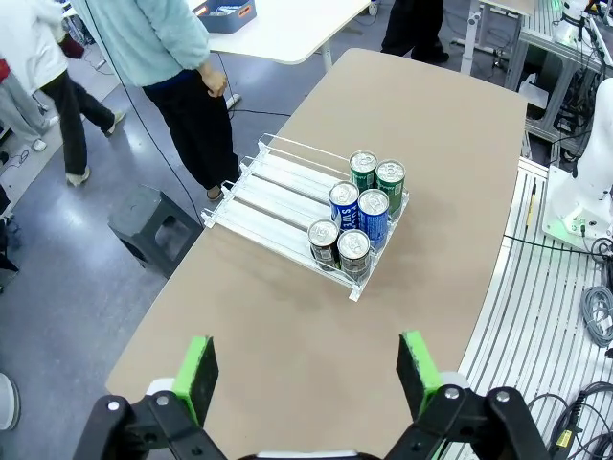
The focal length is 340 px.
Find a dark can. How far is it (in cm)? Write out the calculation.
Location: (343, 194)
Endpoints: (331, 206), (357, 206)
Span in pixels = 357 − 331 = 26 px
Real span ≈ 4.3 cm
Distance from the camera = focal length × real span ÷ span in pixels = 340 × 4.3 ÷ 26 = 56.2 cm
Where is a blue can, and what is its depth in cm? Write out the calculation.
Location: (374, 201)
Endpoints: (359, 220), (387, 220)
Span in pixels = 387 − 359 = 28 px
Real span ≈ 4.7 cm
Distance from the camera = focal length × real span ÷ span in pixels = 340 × 4.7 ÷ 28 = 57.1 cm
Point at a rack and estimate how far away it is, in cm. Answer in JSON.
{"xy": [280, 194], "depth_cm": 76.4}
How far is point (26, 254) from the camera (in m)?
1.98
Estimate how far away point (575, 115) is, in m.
1.58
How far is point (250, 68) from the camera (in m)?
2.56
